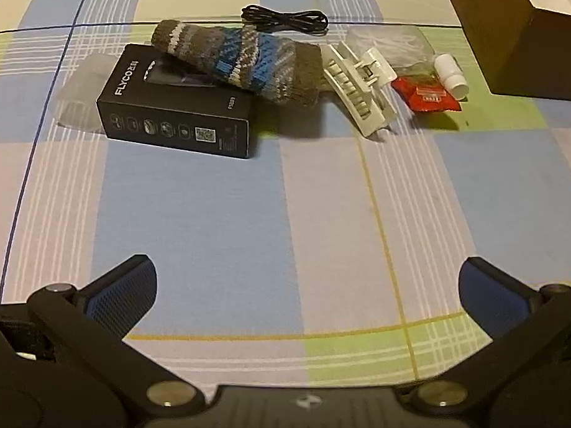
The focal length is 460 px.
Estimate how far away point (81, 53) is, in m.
0.437
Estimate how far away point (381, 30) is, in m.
0.478
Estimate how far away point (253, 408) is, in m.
0.057
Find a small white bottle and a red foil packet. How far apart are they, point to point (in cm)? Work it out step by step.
Small white bottle: pixel (451, 71), depth ≈ 45.1 cm
Red foil packet: pixel (426, 96), depth ≈ 41.0 cm
Offset across the image ≈ 4.9 cm
Depth offset = 45.1 − 41.0 = 4.1 cm
Straight-line distance = √(offset across the image² + depth offset²) = √(4.9² + 4.1²) = 6.4 cm
